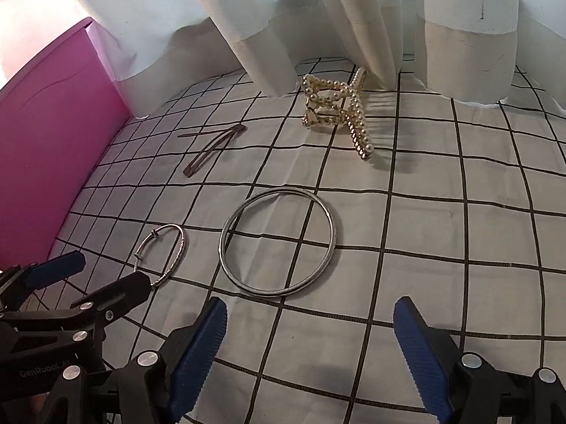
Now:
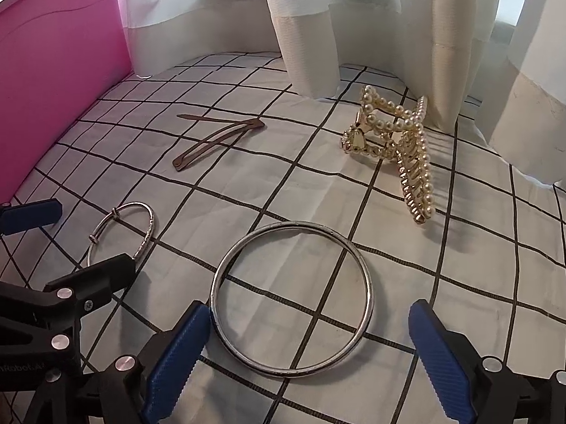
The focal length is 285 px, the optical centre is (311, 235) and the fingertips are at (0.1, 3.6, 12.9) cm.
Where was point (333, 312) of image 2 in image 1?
[311, 236]
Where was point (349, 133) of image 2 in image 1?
[306, 113]
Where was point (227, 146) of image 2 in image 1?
[221, 150]
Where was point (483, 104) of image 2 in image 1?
[415, 57]
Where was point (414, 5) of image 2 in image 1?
out of view
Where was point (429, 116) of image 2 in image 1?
[371, 81]
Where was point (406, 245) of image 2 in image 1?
[360, 180]
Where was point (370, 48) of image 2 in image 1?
[316, 42]
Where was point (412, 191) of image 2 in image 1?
[358, 139]
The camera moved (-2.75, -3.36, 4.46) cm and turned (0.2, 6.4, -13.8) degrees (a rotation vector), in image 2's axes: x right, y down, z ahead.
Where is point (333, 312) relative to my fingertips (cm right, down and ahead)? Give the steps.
Match in image 1: (311, 236)
Lens distortion: small
Without the rotation = (311, 236) rotated by (-0.2, -6.4, 13.8) degrees = (279, 233)
Parallax in y = 233 - 312 = -79 px
Pixels from centre = 233 - 235 = -2 px
Depth = (focal length * move down - pixels from centre * move ahead) / parallax = (285 * (-3.36) - (-2) * 4.46) / (-79) = (-957.6 - (-8.92)) / (-79) = -948.68 / (-79) = 12.0 cm
Right of the camera ~ 0.9 cm
Down from the camera ~ 3.4 cm
From the fingertips = (right, down, depth) - fingertips = (0.9, 3.4, 12.0) - (0.1, 3.6, 12.9) = (0.8, -0.2, -0.9) cm
Between the fingers? yes
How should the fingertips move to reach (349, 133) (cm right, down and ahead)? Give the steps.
Match in image 1: (306, 113)
Lens distortion: small
Without the rotation = (306, 113) rotated by (-0.2, -6.4, 13.8) degrees = (304, 112)
Parallax in x = 304 - 349 = -45 px
Pixels from centre = 304 - 311 = -7 px
Depth = (focal length * move right - pixels from centre * move ahead) / parallax = (285 * (-2.75) - (-7) * 4.46) / (-45) = (-783.75 - (-31.22)) / (-45) = -752.53 / (-45) = 16.7 cm
Right of the camera ~ 2.3 cm
Down from the camera ~ -6.3 cm
From the fingertips = (right, down, depth) - fingertips = (2.3, -6.3, 16.7) - (0.1, 3.6, 12.9) = (2.2, -9.9, 3.8) cm
Between the fingers? no
